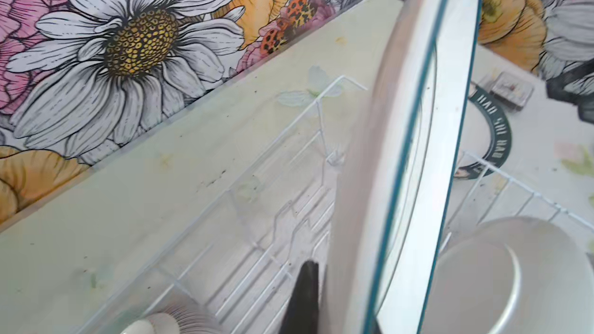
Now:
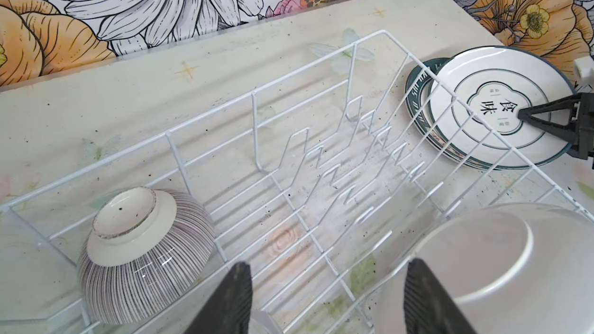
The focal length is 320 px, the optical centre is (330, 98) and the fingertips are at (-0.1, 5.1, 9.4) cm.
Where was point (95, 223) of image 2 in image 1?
out of view
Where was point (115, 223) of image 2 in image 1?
out of view
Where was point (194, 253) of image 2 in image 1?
out of view
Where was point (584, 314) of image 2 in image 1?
out of view
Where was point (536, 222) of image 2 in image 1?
[520, 246]
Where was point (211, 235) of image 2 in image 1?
out of view
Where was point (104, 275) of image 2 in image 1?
out of view
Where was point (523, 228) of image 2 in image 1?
[509, 259]
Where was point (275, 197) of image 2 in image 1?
[278, 273]
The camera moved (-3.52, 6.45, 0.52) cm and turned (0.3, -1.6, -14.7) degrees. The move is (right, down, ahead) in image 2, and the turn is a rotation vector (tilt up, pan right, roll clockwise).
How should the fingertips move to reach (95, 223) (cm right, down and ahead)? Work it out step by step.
Same point in image 1: out of view, so can't triangulate
Estimated depth ≈ 26.0 cm
Right of the camera ≈ -19.0 cm
Down from the camera ≈ 9.5 cm
Offset = (right, down, depth) - fingertips = (-19.0, 9.5, 26.0) - (-0.1, 5.1, 9.4) = (-18.9, 4.4, 16.6) cm
Would the fingertips close on that exact spot? no
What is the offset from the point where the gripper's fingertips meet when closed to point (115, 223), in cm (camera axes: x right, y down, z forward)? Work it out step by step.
Same point in image 1: out of view, so can't triangulate
Estimated depth ≈ 26.0 cm
Right of the camera ≈ -17.4 cm
Down from the camera ≈ 9.6 cm
Offset = (right, down, depth) - fingertips = (-17.4, 9.6, 26.0) - (-0.1, 5.1, 9.4) = (-17.3, 4.5, 16.6) cm
Would the fingertips close on that exact spot? no
